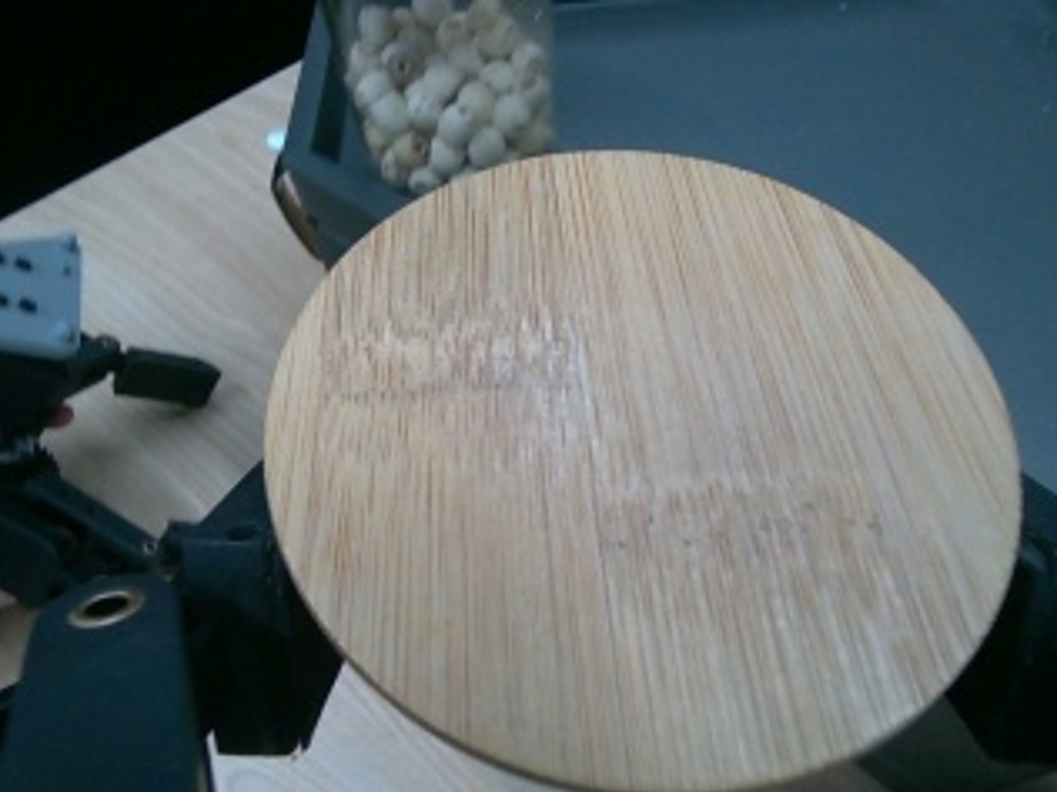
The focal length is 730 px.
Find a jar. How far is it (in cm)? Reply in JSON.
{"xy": [443, 58], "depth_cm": 19.0}
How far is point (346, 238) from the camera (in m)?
0.218
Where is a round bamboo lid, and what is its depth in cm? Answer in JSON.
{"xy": [640, 459], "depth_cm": 6.8}
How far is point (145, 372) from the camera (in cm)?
30.9
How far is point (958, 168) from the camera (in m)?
0.230
